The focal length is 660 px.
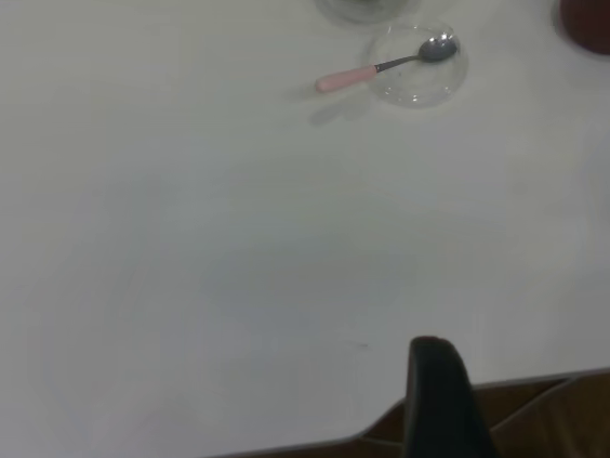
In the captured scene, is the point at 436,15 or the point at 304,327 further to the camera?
the point at 436,15

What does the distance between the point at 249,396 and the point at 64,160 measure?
251mm

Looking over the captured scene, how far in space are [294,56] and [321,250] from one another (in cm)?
19.1

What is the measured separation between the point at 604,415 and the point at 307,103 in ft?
3.021

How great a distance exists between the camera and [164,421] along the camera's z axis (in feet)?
1.500

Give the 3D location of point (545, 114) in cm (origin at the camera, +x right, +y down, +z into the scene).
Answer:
(20.1, -9.6, 55.7)

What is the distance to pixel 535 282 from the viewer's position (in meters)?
0.493

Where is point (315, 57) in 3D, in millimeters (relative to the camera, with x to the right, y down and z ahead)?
(9, -152, 591)

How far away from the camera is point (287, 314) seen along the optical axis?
48.7cm

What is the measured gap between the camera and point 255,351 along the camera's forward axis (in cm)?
47.6

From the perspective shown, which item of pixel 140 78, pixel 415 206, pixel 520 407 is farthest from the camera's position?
pixel 520 407

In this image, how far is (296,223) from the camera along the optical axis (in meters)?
0.520

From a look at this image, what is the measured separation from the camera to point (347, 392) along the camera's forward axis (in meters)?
0.462

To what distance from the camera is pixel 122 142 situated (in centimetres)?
55.7

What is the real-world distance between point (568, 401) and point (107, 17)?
100.8 centimetres

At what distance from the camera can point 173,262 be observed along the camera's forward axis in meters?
0.508

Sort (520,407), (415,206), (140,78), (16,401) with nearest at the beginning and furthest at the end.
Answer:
1. (16,401)
2. (415,206)
3. (140,78)
4. (520,407)

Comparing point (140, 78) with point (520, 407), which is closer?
point (140, 78)

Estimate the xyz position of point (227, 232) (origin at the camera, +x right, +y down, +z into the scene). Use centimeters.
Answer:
(-6.1, 0.3, 51.8)

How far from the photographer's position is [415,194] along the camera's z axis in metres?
0.528

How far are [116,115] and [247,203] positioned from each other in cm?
14.3

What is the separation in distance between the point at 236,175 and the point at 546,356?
0.272m

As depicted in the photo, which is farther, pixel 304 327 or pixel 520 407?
pixel 520 407
